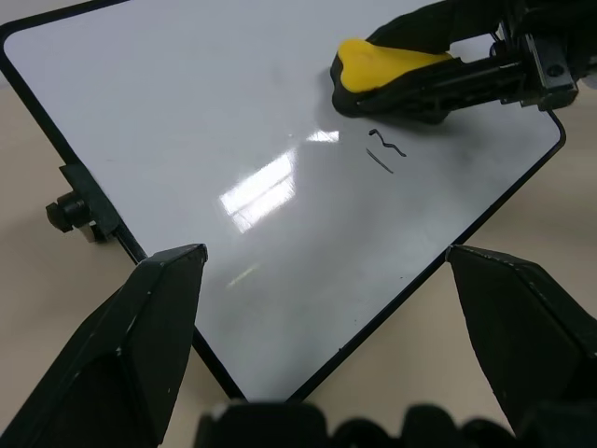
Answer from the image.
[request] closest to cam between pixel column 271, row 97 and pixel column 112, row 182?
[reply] It's pixel column 112, row 182.
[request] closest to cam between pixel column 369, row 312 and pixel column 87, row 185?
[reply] It's pixel column 87, row 185.
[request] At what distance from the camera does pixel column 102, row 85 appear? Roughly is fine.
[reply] The depth is 6 inches.
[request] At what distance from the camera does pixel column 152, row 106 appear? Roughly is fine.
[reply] About 6 inches from the camera.
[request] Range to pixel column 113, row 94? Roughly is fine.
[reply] Estimated at 6 inches.
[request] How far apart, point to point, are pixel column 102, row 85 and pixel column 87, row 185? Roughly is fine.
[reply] Looks like 2 inches.
